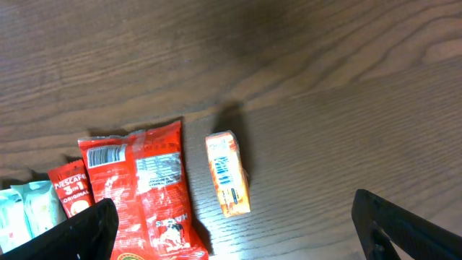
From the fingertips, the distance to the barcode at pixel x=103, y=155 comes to 19.1 cm.
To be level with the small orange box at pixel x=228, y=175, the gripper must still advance 10.0 cm.
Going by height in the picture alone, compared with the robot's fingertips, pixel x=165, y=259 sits lower.
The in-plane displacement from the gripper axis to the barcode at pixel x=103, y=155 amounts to 12.8 cm to the left and 5.2 cm down.
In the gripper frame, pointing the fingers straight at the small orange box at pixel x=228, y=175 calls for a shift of 0.1 cm to the left and 5.3 cm down.
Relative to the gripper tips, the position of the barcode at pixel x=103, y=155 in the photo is higher.
